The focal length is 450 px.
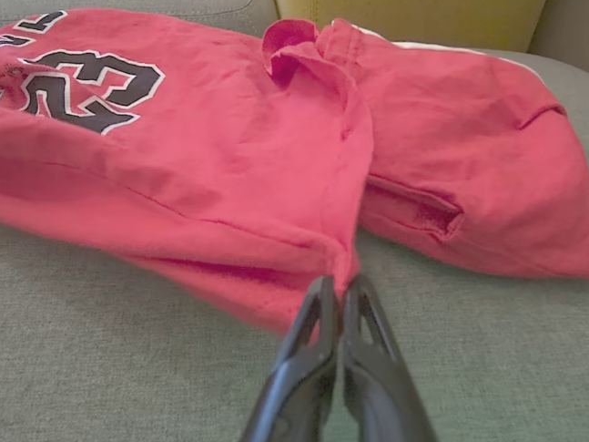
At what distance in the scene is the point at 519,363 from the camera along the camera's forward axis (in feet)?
0.56

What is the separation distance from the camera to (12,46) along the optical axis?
0.29 metres

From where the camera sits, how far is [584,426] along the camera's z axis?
0.15 m

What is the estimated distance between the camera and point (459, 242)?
0.617 feet

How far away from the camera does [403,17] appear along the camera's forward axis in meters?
0.52

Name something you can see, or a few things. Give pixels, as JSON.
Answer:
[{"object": "garment", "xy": [162, 153]}]

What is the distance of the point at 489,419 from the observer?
6.11 inches

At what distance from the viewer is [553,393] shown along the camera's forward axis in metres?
0.16

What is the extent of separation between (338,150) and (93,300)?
0.388ft

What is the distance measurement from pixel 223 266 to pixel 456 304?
0.10 m

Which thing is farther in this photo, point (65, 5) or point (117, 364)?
point (65, 5)

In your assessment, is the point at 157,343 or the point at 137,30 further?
the point at 137,30

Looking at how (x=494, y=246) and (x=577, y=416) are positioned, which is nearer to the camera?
(x=577, y=416)

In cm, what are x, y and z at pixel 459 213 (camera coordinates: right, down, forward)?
(7.0, -0.3, 18.8)

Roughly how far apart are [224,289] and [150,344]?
0.05m

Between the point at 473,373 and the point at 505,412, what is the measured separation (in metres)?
0.02

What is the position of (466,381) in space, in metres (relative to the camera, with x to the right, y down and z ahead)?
(0.067, 0.062, 0.165)

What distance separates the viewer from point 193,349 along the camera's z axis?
0.570ft
